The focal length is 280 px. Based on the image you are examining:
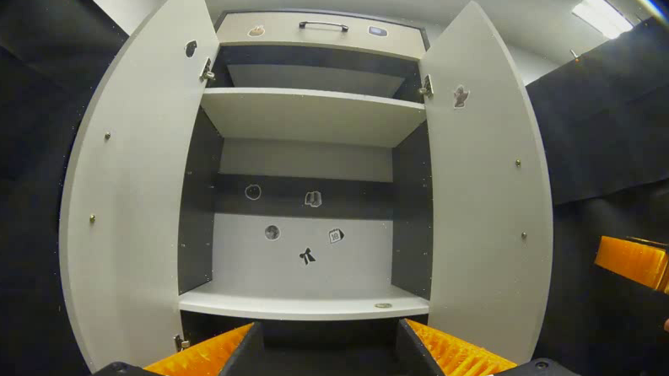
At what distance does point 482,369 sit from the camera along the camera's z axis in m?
0.074

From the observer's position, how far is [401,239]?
2.027 ft

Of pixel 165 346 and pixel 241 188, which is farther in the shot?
pixel 241 188

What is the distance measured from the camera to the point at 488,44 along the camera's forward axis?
28.7 centimetres

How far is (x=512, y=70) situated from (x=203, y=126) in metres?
0.545

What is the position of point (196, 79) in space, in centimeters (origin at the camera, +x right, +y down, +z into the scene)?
(-23.6, -21.6, 39.3)

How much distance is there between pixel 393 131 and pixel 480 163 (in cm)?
31.2

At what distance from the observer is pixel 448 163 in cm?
41.7

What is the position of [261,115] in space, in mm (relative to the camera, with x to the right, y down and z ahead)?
(-153, -175, 542)

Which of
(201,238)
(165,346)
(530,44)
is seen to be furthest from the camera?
(530,44)

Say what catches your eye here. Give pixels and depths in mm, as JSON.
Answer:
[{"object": "cabinet", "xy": [309, 177], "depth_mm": 683}]

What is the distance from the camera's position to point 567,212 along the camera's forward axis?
30.94 inches

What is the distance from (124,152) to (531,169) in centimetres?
43.1

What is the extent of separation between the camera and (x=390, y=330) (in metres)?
0.615

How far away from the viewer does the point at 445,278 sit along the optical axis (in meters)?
0.388

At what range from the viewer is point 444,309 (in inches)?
14.73

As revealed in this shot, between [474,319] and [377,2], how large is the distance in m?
2.100

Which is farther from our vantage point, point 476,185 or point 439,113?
point 439,113
